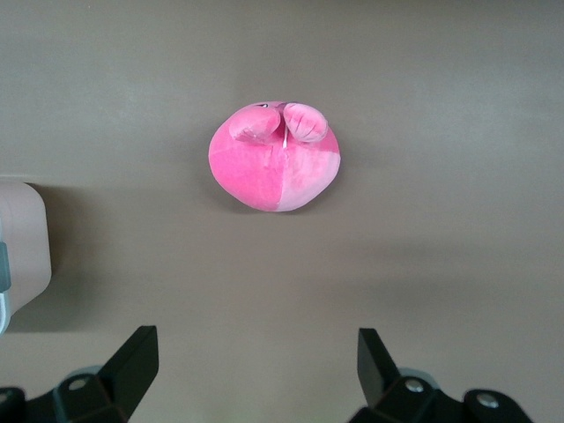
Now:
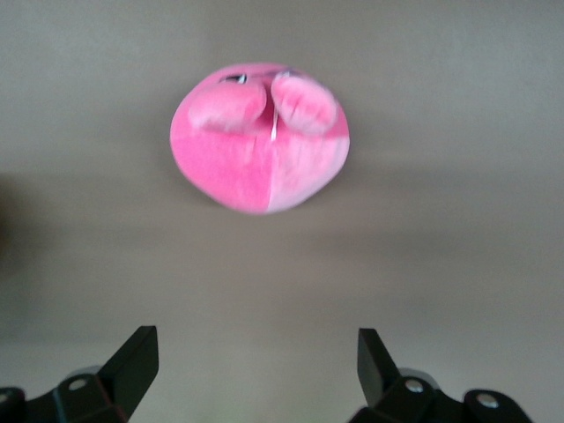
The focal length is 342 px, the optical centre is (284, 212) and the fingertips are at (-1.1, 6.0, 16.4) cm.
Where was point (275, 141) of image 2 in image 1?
[286, 149]
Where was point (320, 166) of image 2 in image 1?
[318, 170]
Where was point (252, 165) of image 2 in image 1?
[270, 166]
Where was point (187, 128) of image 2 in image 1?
[224, 143]
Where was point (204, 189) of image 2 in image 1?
[232, 190]
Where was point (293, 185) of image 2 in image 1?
[299, 183]
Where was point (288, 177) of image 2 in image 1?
[295, 176]
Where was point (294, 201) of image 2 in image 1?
[300, 199]
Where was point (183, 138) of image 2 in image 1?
[220, 152]
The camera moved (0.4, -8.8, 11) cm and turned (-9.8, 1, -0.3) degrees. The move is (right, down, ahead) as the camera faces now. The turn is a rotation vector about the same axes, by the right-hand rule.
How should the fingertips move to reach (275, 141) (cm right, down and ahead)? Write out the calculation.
Match in image 1: (286, 149)
Lens distortion: small
With the camera's turn undone = (286, 149) rotated by (9.8, -1, 0.3) degrees = (280, 86)
Disparity in y = 86 - 141 = -55 px
Pixels from centre = 86 - 212 = -126 px
Depth = (focal length × move down - pixels from centre × move ahead) / disparity = (342 × (-8.8) - (-126) × 11) / (-55) = (-3009.6 - (-1386)) / (-55) = -1623.6 / (-55) = 29.5 cm
Right of the camera = (x - centre x) × depth / focal length = (275 - 284) × 29.5 / 342 = -0.8 cm
Down from the camera = (y - centre y) × depth / focal length = (141 - 212) × 29.5 / 342 = -6.1 cm
From the fingertips = (right, down, depth) - fingertips = (-0.8, -6.1, 29.5) - (-1.1, 6.0, 16.4) = (0.3, -12.1, 13.1) cm
Between the fingers? no
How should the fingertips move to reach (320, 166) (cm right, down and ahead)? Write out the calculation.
Match in image 1: (318, 170)
Lens distortion: small
With the camera's turn undone = (318, 170) rotated by (9.8, -1, 0.3) degrees = (313, 109)
Disparity in y = 109 - 166 = -57 px
Pixels from centre = 109 - 212 = -103 px
Depth = (focal length × move down - pixels from centre × move ahead) / disparity = (342 × (-8.8) - (-103) × 11) / (-57) = (-3009.6 - (-1133)) / (-57) = -1876.6 / (-57) = 32.9 cm
Right of the camera = (x - centre x) × depth / focal length = (320 - 284) × 32.9 / 342 = 3.5 cm
Down from the camera = (y - centre y) × depth / focal length = (166 - 212) × 32.9 / 342 = -4.4 cm
From the fingertips = (right, down, depth) - fingertips = (3.5, -4.4, 32.9) - (-1.1, 6.0, 16.4) = (4.6, -10.4, 16.5) cm
Between the fingers? no
